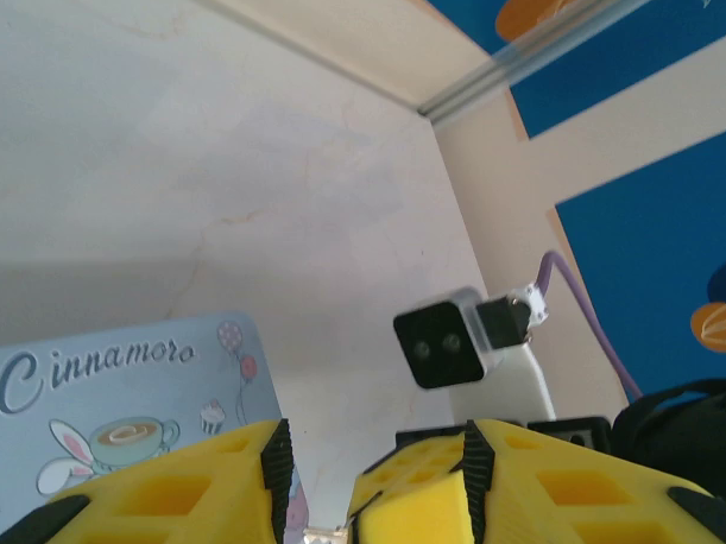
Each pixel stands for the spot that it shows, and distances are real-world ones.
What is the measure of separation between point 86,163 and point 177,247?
0.079m

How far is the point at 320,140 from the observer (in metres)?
0.520

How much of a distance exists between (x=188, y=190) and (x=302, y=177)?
13.8 cm

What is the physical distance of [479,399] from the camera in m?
0.225

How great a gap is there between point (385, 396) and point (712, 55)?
0.592m

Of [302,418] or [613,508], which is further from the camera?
[302,418]

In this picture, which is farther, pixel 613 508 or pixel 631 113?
pixel 631 113

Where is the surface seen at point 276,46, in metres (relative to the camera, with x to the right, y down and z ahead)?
(-0.097, -0.251, 0.517)

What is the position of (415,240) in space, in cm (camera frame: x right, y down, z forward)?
(6.7, -4.1, 60.3)

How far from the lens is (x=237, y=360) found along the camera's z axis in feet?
0.834

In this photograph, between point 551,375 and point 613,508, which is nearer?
point 613,508

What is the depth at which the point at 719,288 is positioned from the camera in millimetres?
569

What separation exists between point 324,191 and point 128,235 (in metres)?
0.223

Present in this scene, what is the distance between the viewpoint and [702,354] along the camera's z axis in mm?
578

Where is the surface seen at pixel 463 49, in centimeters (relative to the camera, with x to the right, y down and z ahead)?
(14.9, -33.0, 68.1)

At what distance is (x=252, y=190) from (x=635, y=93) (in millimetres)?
549

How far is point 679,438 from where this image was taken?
8.52 inches

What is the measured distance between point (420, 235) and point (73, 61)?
41.4cm

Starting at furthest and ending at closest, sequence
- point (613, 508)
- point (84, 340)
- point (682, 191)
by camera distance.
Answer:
point (682, 191) > point (84, 340) > point (613, 508)

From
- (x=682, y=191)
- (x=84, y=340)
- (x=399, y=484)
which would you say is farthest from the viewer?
(x=682, y=191)

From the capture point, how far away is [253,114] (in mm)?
450

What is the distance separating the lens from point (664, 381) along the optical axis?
60.3 centimetres

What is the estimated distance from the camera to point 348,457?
39.0 cm
